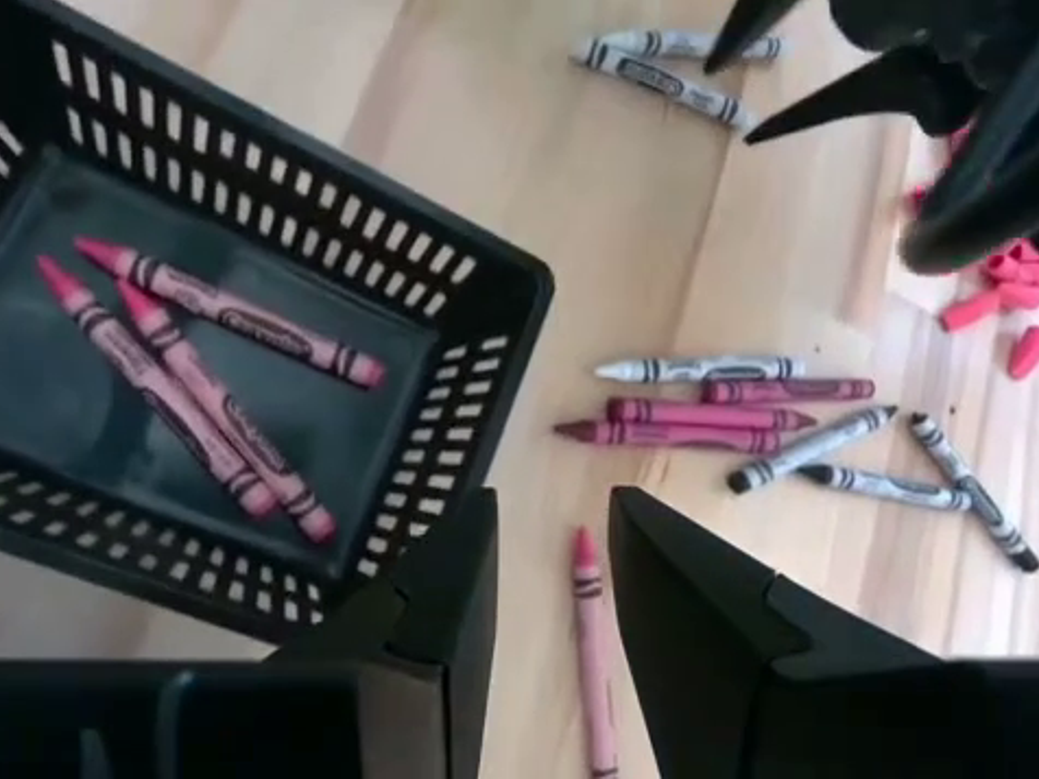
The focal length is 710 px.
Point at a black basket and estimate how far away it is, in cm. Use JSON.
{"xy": [452, 278], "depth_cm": 20.3}
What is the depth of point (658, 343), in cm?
26.3
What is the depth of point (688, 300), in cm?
27.1
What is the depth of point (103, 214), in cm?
20.1
